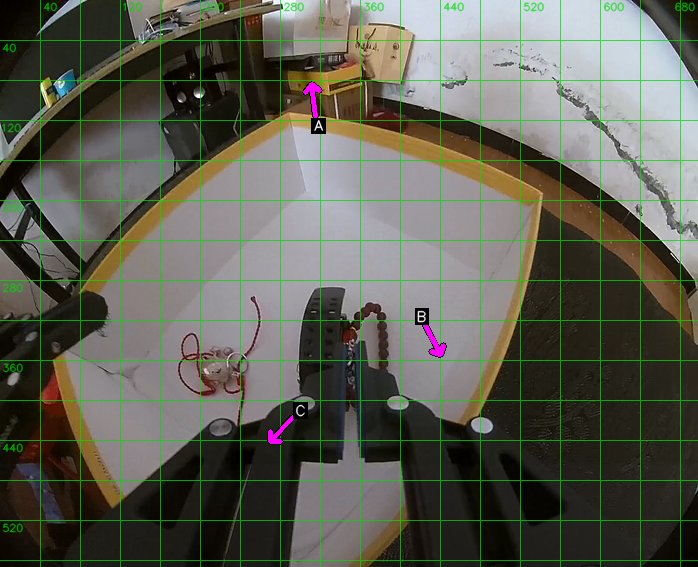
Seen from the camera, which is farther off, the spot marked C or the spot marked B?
the spot marked B

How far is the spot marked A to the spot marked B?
roughly 123.2 cm

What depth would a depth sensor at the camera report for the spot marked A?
roughly 93.9 cm

